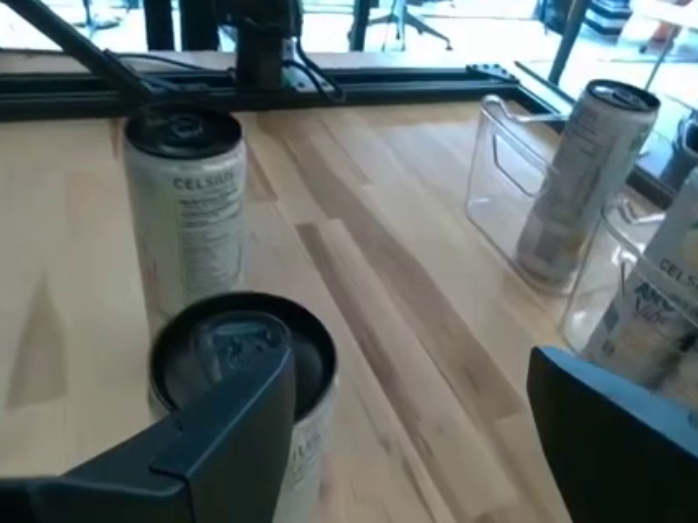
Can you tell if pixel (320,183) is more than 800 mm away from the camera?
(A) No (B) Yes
(A)
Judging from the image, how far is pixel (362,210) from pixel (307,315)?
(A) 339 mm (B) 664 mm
(A)
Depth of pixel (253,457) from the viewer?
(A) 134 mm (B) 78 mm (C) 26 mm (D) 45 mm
(B)
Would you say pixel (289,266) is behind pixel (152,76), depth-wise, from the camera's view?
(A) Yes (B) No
(B)
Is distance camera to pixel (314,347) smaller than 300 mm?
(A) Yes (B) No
(A)
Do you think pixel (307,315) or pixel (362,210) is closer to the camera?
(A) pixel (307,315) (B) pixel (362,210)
(A)
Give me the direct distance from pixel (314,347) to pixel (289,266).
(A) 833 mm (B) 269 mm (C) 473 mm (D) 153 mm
(B)
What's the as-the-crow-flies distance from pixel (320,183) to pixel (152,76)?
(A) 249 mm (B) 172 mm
(A)
